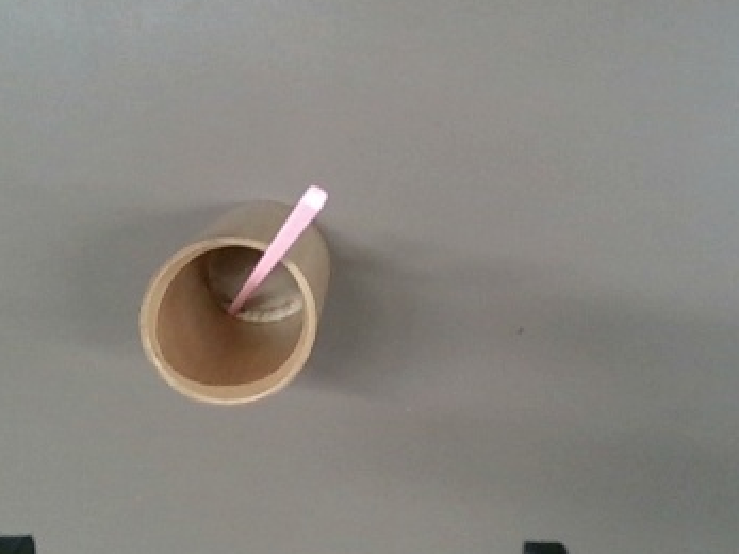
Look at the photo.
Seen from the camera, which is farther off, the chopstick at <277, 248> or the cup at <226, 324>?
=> The cup is deeper.
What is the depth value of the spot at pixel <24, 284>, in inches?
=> The spot at pixel <24, 284> sits about 19.8 in away.
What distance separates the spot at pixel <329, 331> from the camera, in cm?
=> Approximately 50.7 cm.
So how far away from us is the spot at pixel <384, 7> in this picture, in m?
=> Maybe 0.464 m.
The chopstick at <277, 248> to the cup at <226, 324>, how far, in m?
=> approx 0.125 m
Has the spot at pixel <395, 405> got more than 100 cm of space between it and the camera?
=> no
